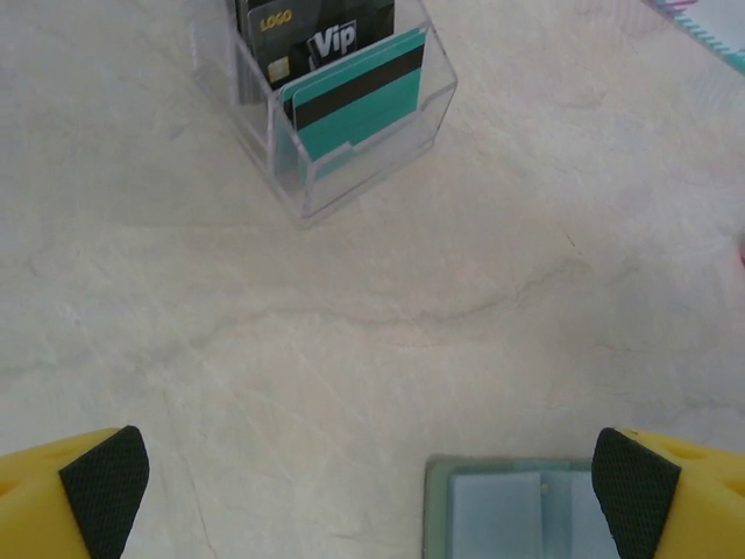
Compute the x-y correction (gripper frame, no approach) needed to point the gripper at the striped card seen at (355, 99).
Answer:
left: 0.005 meters; up: 0.054 meters
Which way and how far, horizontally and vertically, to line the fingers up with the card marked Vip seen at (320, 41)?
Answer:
left: 0.021 meters; up: 0.080 meters
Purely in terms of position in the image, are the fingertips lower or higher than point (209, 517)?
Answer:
higher
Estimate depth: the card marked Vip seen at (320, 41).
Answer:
0.209 meters
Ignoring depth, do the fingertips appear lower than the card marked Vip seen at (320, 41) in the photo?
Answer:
yes
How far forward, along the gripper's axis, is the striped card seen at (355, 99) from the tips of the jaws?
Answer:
0.173 meters
